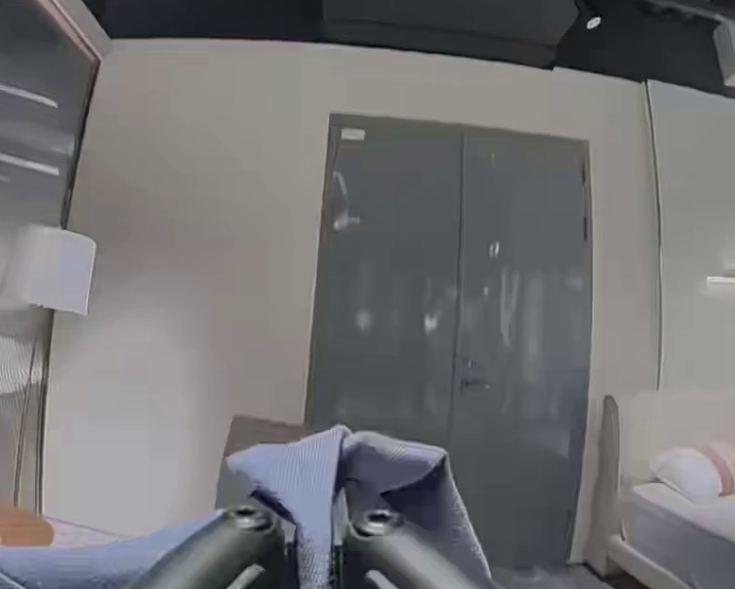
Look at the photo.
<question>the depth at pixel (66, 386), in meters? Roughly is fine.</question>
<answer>2.42 m.</answer>
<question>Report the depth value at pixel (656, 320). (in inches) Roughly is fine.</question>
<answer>108 in.</answer>
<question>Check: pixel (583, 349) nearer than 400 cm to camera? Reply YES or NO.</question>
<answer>YES.</answer>
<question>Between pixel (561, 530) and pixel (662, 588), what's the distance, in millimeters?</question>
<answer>790 mm.</answer>
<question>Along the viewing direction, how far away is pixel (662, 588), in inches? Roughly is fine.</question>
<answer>73 in.</answer>
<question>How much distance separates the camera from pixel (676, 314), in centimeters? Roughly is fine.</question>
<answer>272 cm.</answer>
